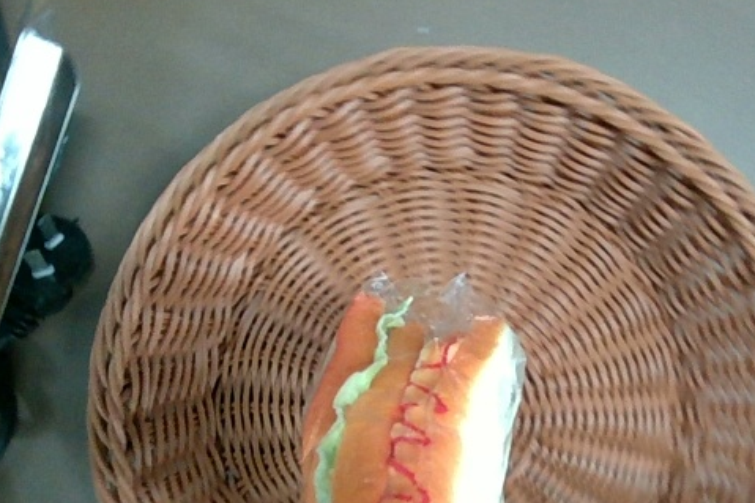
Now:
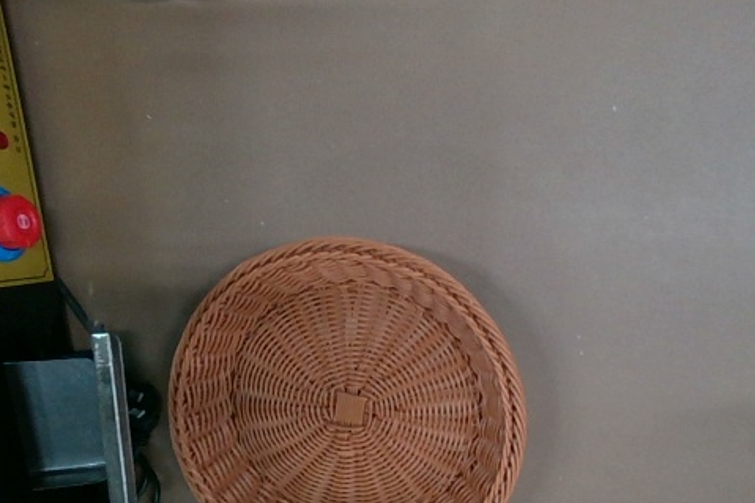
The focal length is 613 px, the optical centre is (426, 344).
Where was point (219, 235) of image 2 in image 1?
[336, 20]
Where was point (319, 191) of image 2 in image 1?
[543, 21]
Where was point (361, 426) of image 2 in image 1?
hidden
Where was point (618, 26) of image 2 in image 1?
out of view
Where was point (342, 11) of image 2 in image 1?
out of view
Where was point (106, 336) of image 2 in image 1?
[58, 58]
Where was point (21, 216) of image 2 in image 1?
out of view
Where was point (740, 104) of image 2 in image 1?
out of view
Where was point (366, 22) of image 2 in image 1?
out of view
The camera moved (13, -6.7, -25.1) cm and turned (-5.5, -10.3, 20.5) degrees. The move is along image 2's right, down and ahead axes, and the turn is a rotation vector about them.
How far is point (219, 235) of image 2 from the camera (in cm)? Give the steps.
In image 1: (336, 20)
Lens distortion: small
Corrected for the turn = (336, 20) rotated by (5.5, 10.3, -20.5) degrees = (322, -13)
Shift in y = -13 - 235 = -248 px
Pixels from centre = -13 - 344 = -357 px
Depth = (focal length · move down - pixels from centre · move ahead) / shift = (613 · (-6.7) - (-357) · (-25.1)) / (-248) = (-4107.1 - 8960.7) / (-248) = -13067.8 / (-248) = 52.7 cm
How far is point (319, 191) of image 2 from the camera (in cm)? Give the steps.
In image 1: (543, 21)
Lens distortion: small
Corrected for the turn = (543, 21) rotated by (5.5, 10.3, -20.5) degrees = (524, -115)
Shift in y = -115 - 191 = -306 px
Pixels from centre = -115 - 344 = -459 px
Depth = (focal length · move down - pixels from centre · move ahead) / shift = (613 · (-6.7) - (-459) · (-25.1)) / (-306) = (-4107.1 - 11520.9) / (-306) = -15628 / (-306) = 51.1 cm
